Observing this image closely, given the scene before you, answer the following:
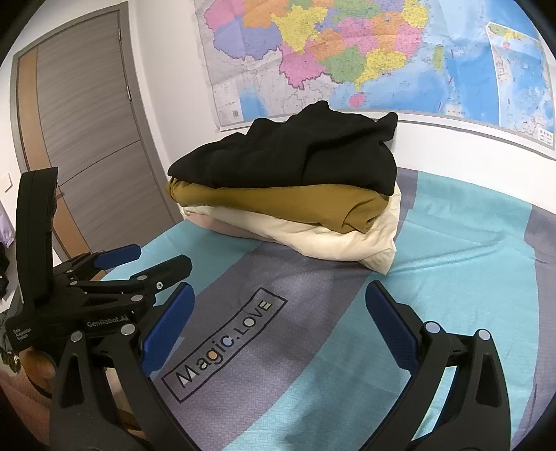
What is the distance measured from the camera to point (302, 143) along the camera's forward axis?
0.243m

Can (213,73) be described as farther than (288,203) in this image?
Yes

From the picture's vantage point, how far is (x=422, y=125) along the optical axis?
11.66 inches

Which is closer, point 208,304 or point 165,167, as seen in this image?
point 208,304

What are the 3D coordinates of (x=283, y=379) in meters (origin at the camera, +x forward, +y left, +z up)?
(0.152, -0.004, -0.135)

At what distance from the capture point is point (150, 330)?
6.3 cm

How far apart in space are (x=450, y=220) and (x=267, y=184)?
0.298 metres

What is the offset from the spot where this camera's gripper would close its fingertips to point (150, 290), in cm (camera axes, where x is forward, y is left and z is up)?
(-1.9, 7.9, -0.3)

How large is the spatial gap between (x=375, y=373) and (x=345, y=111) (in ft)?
1.490

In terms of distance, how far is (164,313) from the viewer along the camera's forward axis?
7.5 centimetres

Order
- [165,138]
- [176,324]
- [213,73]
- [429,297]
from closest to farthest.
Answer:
[176,324] → [429,297] → [213,73] → [165,138]

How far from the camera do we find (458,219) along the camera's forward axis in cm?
26.2

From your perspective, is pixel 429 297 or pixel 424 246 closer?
pixel 429 297

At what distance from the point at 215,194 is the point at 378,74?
1.226 ft

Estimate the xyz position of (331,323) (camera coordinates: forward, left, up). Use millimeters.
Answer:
(192, -53, -96)

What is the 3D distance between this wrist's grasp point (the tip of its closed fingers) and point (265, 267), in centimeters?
14.4

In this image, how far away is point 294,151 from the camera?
24.1 cm

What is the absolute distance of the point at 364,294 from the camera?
20.9cm

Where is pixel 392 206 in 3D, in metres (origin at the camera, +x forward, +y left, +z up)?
(0.274, -0.165, 0.029)

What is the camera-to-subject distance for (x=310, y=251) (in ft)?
0.813

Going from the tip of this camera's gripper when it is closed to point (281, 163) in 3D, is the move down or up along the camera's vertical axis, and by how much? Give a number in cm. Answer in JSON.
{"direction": "up", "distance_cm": 10.9}

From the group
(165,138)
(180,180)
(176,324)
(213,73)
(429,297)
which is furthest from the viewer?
(165,138)

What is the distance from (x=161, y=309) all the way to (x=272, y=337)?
0.143m

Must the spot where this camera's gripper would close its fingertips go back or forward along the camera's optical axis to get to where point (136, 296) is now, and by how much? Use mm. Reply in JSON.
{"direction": "back", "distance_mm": 35}

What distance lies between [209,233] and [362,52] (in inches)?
18.09

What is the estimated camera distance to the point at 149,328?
0.212ft

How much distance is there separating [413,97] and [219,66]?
22.68 inches
